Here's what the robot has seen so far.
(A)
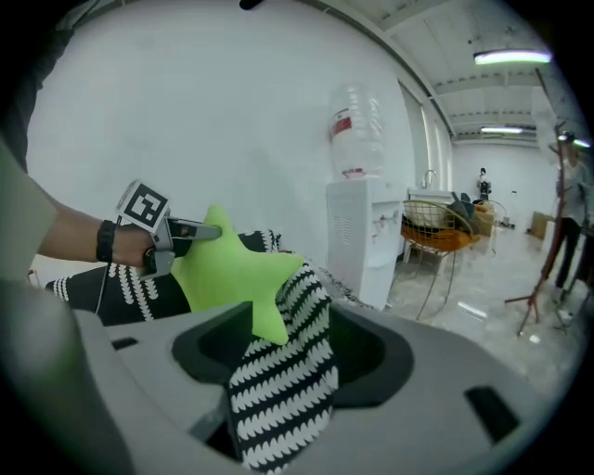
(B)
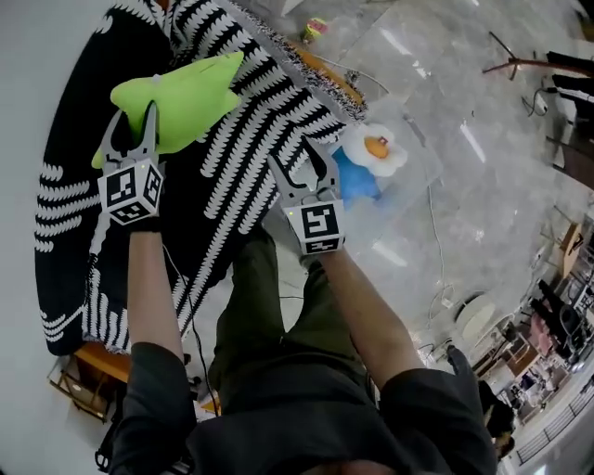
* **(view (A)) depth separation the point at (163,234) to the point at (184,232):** 1.5 inches
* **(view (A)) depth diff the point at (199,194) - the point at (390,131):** -15.6 inches
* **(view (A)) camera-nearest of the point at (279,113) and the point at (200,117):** the point at (200,117)
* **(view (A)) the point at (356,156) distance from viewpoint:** 22.1 inches
